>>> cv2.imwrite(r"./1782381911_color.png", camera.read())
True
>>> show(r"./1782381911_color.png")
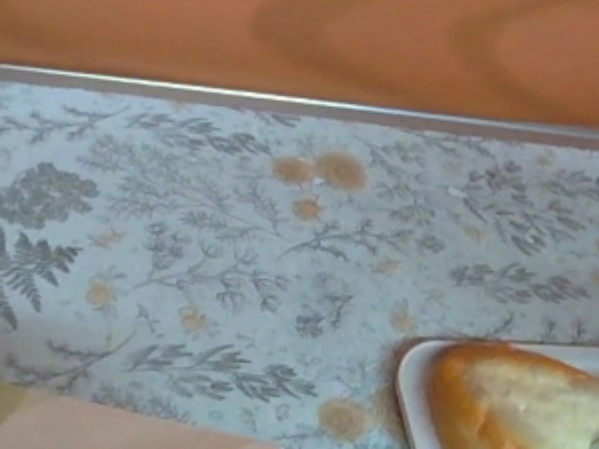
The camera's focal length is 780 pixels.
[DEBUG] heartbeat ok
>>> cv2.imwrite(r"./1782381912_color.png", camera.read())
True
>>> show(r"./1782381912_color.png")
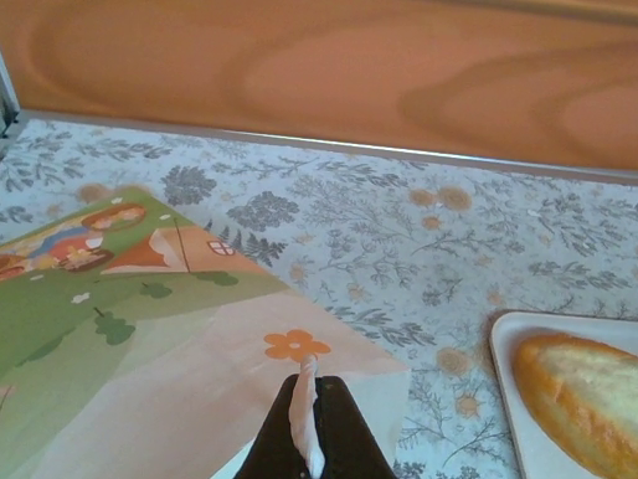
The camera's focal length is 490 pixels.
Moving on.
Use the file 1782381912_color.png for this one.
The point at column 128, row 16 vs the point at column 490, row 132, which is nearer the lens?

the point at column 128, row 16

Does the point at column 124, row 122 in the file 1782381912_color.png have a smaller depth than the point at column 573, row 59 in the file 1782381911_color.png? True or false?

true

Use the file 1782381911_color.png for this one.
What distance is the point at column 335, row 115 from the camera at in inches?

25.8 inches

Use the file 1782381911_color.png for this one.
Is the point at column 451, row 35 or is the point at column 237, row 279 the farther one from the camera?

the point at column 451, row 35

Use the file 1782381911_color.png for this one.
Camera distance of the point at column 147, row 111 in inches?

22.8 inches

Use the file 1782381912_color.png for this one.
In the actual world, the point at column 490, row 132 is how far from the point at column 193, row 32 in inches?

15.1 inches

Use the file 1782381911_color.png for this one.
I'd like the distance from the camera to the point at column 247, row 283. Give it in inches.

19.4 inches

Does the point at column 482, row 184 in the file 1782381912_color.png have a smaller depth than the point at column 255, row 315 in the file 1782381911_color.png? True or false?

false

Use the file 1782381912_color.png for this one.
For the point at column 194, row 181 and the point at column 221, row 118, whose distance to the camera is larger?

the point at column 221, row 118

